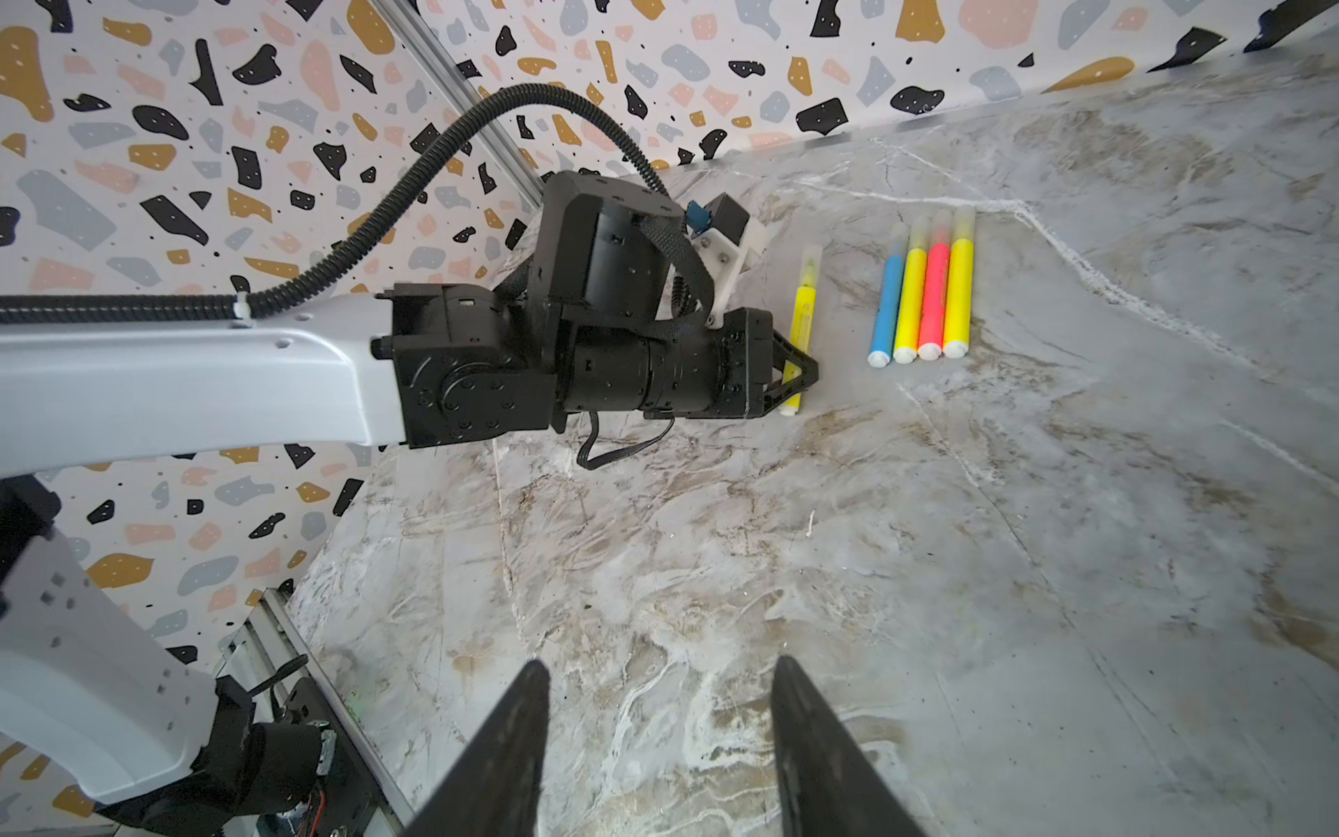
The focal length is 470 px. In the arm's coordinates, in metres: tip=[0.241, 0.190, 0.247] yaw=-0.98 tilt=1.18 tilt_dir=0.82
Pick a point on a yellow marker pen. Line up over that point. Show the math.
Yellow marker pen: pixel (913, 280)
Where the gripper would land: (862, 755)
Gap right in the image ≈ 0.118 m
Gap up in the image ≈ 0.284 m
Image right, in the arm's axes = (cos(yaw), sin(yaw)) = (cos(-0.98), sin(-0.98)) = (0.557, -0.830)
Image up, in the arm's axes = (-sin(yaw), cos(yaw)) = (0.830, 0.557)
Move = gap right × image right + gap up × image up = 0.118 × (0.557, -0.830) + 0.284 × (0.830, 0.557) = (0.301, 0.060) m
New position = tip + move = (0.241, 0.190) + (0.301, 0.060) = (0.542, 0.250) m
Length of the move = √(0.301² + 0.060²) = 0.307 m
Lined up to begin with (within 0.02 m)? 0.307 ≥ 0.02, so no
